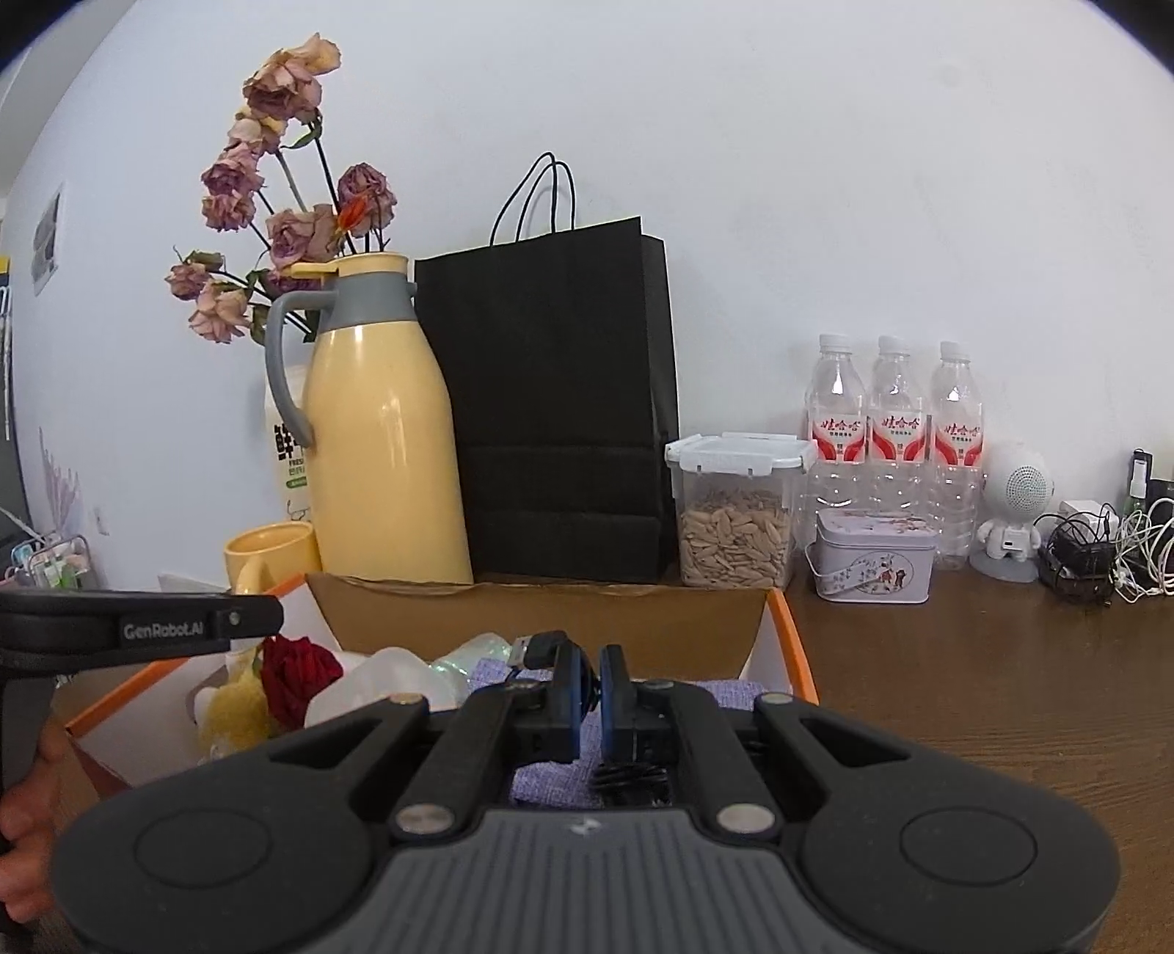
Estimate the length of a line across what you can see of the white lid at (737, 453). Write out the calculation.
True size ≈ 12.5 cm
Edge pixels: (665, 450), (814, 457)
Size in pixels = √((814 - 665)² + (457 - 450)²) = 149 px
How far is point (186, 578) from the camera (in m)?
0.983
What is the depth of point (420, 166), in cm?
55.7
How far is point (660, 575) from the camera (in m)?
0.496
